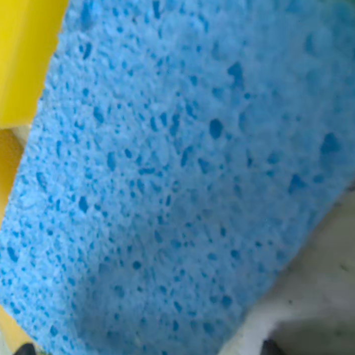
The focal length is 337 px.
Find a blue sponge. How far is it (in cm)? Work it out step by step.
Location: (170, 162)
Endpoints: (46, 77), (286, 263)
Apparent size = √((286 − 46)² + (263 − 77)²) = 304 px
Actual size ≈ 7.3 cm
Depth = focal length × actual size ÷ apparent size = 337 × 7.3 ÷ 304 = 8.1 cm
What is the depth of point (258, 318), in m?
0.095
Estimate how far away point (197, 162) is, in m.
0.073
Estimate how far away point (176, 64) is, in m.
0.072
